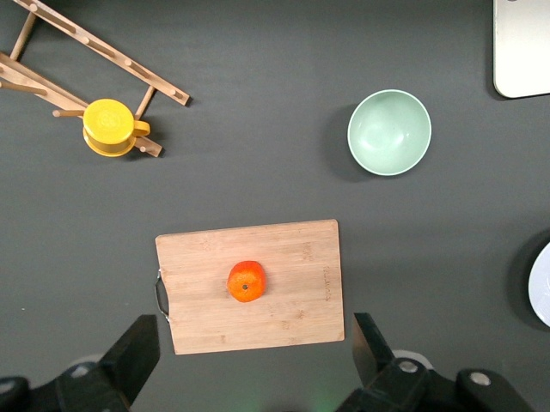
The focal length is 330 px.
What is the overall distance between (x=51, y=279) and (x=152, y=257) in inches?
7.85

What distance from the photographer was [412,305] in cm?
64.3

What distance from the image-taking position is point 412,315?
0.646 metres

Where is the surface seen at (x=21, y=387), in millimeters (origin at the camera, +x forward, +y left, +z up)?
(97, 75, -52)

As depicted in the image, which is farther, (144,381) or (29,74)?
(29,74)

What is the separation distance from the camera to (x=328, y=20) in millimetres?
550

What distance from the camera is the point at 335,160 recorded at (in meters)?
0.592

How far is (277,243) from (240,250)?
0.068 m

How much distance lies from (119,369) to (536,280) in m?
0.726

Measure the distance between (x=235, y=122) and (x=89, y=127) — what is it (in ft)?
0.741

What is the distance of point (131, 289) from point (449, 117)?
0.664 m

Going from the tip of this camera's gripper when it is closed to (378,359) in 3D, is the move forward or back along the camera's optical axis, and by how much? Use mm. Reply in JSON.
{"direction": "back", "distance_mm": 49}

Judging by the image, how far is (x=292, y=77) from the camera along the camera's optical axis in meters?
0.566

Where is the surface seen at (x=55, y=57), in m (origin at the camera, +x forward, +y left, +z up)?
(0.556, 0.374, 0.256)

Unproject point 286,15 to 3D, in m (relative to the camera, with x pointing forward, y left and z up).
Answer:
(0.548, -0.015, 0.322)

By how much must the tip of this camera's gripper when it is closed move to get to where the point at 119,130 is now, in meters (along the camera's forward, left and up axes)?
(0.316, 0.218, 0.176)

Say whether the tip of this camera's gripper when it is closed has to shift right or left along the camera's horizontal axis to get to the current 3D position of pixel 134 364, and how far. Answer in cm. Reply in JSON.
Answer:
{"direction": "left", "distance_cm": 4.4}

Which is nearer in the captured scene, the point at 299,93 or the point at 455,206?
the point at 299,93

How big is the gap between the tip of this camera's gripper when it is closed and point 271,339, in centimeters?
51.3

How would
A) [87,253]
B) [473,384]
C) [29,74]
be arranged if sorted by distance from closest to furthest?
[473,384] → [29,74] → [87,253]

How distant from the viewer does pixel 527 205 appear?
0.609 m

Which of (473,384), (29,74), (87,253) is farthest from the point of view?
(87,253)

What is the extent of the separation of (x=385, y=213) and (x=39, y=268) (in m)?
0.656

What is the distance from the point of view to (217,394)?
0.675m

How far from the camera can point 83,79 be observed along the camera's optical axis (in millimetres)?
563

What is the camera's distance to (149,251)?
61.9cm

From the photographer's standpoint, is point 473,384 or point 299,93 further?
point 299,93
